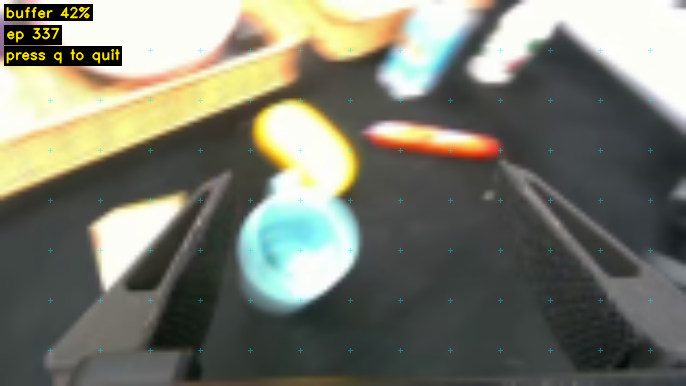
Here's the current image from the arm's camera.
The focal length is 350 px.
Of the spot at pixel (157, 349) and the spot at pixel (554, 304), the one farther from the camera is the spot at pixel (554, 304).
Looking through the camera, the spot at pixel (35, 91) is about 34 cm away.
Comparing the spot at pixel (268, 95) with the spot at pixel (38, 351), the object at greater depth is the spot at pixel (268, 95).
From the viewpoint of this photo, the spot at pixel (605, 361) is 7 cm away.
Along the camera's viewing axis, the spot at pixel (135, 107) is 31 cm out.
